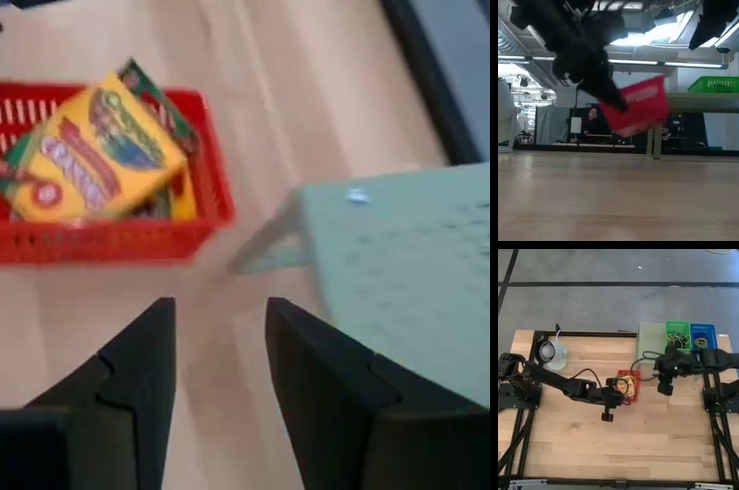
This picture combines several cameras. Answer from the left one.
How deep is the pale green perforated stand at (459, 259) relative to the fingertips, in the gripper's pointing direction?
Approximately 9.3 cm
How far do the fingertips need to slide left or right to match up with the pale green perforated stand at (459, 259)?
Right: 11.6 cm
